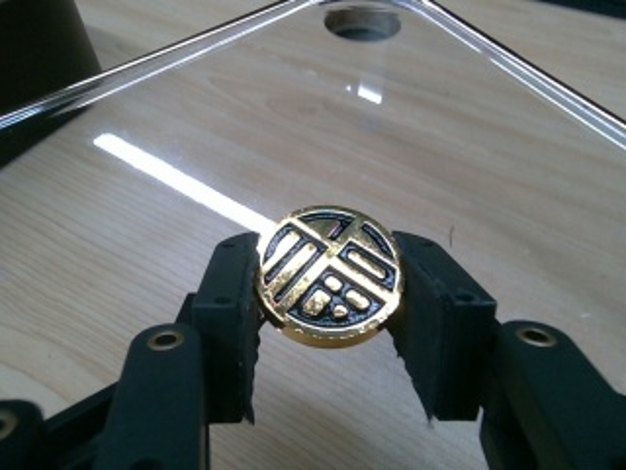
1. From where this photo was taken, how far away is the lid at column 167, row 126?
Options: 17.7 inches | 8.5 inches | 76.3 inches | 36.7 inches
8.5 inches
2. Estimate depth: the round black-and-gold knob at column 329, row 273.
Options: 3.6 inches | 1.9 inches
3.6 inches
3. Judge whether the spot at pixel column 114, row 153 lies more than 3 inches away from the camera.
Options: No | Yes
Yes
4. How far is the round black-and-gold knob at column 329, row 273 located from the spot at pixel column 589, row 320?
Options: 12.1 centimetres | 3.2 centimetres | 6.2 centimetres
12.1 centimetres
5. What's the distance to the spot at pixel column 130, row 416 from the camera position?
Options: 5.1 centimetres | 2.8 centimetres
5.1 centimetres
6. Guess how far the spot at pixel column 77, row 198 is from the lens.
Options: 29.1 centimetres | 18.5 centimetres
18.5 centimetres
